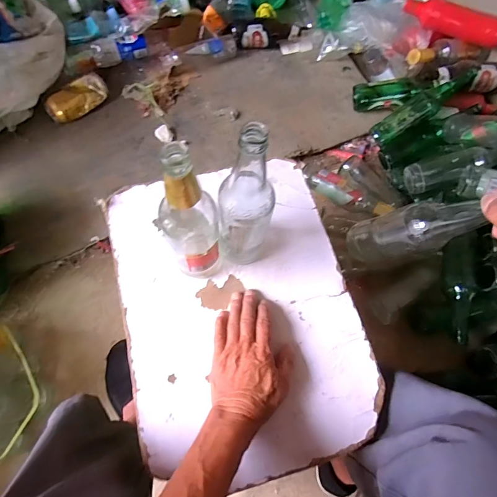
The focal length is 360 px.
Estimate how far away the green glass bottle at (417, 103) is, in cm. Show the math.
Edge pixels: (373, 139), (477, 70)
Actual size ≈ 30.3 cm
Apparent size = √((477 - 373)² + (139 - 70)²) = 125 px
Distance from the camera = focal length · actual size / apparent size = 360 · 30.3 / 125 = 87.3 cm
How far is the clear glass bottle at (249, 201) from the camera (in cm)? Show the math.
Edge pixels: (248, 122), (247, 264)
Actual size ≈ 17.4 cm
Apparent size = √((248 - 247)² + (264 - 122)²) = 142 px
Distance from the camera = focal length · actual size / apparent size = 360 · 17.4 / 142 = 44.1 cm
